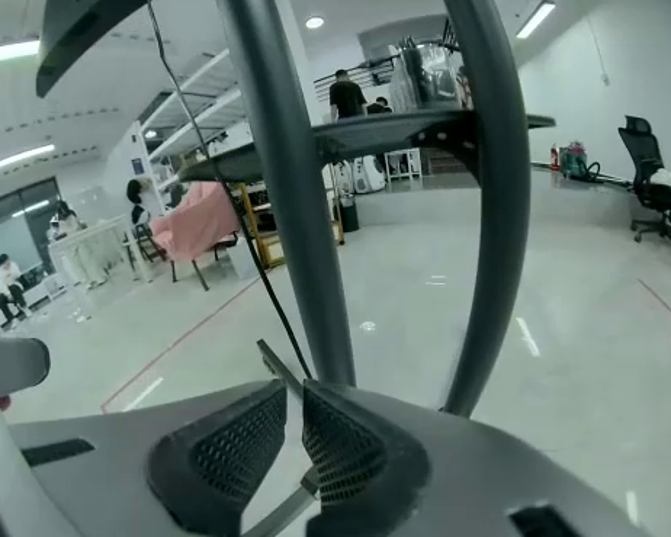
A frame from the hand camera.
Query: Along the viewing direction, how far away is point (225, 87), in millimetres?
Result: ~1893 mm.
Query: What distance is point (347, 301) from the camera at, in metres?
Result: ~1.062 m.
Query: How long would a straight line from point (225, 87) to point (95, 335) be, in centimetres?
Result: ~281.2 cm.
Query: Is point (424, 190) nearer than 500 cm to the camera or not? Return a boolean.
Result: True
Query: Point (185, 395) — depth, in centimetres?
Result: ~59.9 cm.
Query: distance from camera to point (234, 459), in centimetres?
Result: ~6.4 cm.
